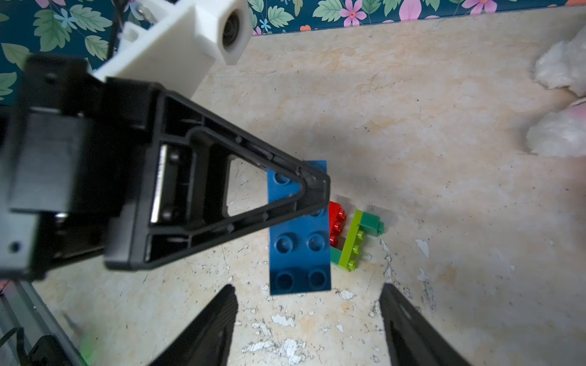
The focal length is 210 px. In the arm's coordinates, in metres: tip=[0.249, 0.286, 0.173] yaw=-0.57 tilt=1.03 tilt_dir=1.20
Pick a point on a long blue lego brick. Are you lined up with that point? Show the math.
Long blue lego brick: pixel (300, 249)
Spot straight below the gripper: (311, 296)
Gap right in the picture ≈ -0.003 m
Gap up in the picture ≈ 0.022 m
Picture right, in the arm's axes = (cos(yaw), sin(yaw)) = (cos(-0.57), sin(-0.57)) = (0.842, -0.540)
Picture up, in the arm's axes = (-sin(yaw), cos(yaw)) = (0.540, 0.842)
Move = gap right × picture right + gap up × picture up = -0.003 × (0.842, -0.540) + 0.022 × (0.540, 0.842) = (0.009, 0.020) m
Target = tip + move = (0.249, 0.286) + (0.009, 0.020) = (0.258, 0.306) m
Distance to move = √(0.009² + 0.020²) = 0.022 m
Lined up (within 0.02 m)? 0.022 ≥ 0.02, so no
